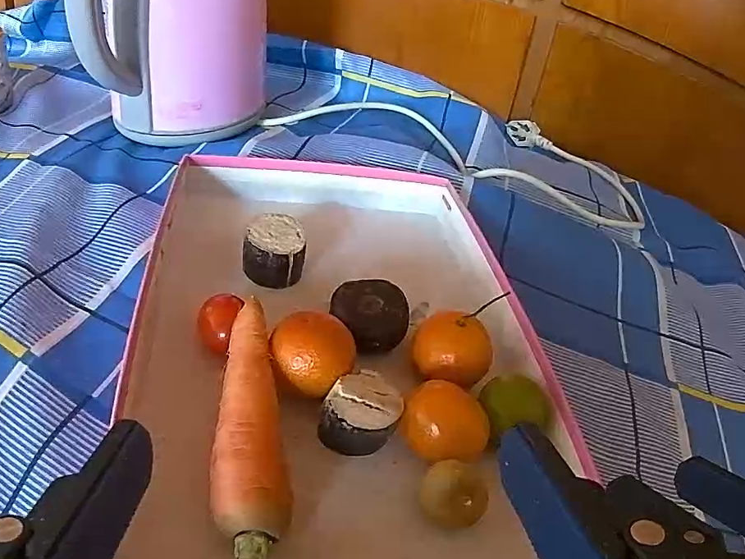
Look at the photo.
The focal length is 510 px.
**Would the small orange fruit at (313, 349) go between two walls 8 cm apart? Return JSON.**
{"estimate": true}

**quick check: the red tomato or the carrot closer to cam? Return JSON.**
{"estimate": "carrot"}

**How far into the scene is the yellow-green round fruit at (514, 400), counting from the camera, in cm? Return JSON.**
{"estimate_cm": 20.5}

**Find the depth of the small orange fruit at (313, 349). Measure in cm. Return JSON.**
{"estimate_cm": 20.6}

